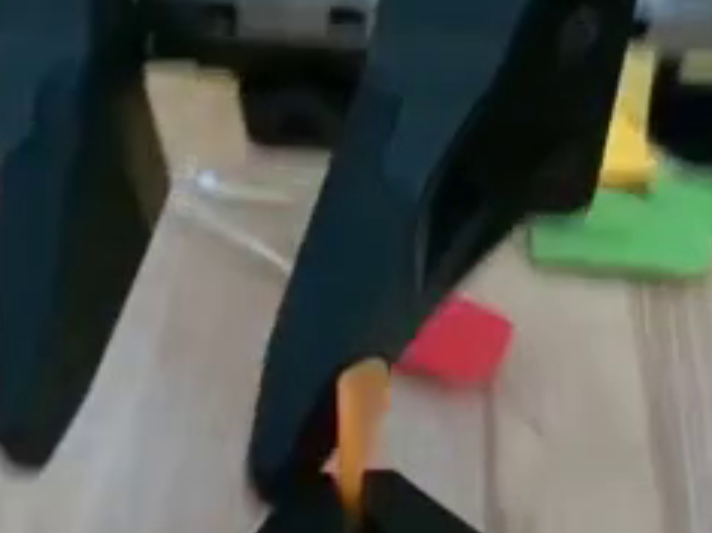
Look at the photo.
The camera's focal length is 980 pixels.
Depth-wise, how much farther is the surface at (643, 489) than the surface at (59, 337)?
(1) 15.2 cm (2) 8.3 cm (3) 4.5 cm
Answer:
(1) 15.2 cm
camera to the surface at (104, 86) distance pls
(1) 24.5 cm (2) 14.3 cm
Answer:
(2) 14.3 cm
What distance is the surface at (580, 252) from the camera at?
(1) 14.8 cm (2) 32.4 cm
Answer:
(2) 32.4 cm
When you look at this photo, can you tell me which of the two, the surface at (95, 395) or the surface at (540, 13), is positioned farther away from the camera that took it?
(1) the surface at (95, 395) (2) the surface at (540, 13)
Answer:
(1) the surface at (95, 395)
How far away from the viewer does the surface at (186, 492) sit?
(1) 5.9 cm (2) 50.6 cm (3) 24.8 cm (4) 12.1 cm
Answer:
(3) 24.8 cm
